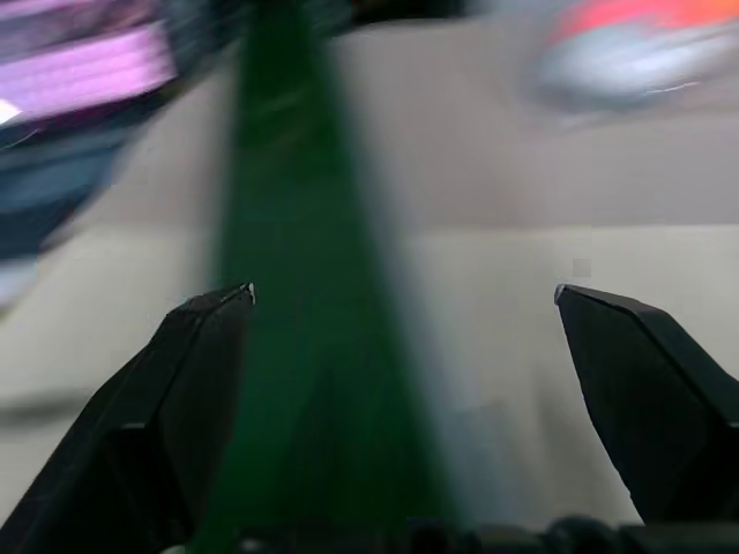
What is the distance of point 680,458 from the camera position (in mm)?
65

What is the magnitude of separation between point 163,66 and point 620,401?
0.758 meters

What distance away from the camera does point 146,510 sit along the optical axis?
0.064m

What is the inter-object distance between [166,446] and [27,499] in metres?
0.016

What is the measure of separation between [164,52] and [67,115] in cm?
17.2

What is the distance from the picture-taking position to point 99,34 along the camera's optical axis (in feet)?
2.153

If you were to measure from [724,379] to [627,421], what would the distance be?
0.058 ft

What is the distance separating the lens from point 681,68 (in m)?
0.335

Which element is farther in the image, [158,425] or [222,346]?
[222,346]

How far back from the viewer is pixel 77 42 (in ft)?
2.153

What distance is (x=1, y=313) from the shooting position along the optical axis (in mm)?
301

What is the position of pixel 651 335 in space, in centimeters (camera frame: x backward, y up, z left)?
(-7.3, -0.9, -4.6)

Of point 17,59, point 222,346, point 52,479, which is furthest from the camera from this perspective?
point 17,59

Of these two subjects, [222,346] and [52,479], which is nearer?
[52,479]

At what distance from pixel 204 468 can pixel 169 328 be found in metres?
0.023

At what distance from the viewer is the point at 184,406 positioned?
2.61 inches

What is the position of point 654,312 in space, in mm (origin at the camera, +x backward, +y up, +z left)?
(-77, -6, -49)

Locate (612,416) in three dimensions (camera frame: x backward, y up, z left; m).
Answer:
(-0.082, -0.025, -0.044)

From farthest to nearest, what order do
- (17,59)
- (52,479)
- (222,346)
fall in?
(17,59), (222,346), (52,479)

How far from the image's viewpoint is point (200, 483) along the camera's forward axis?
0.070m

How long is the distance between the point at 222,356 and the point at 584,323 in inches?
2.77

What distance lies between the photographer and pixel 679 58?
13.17 inches
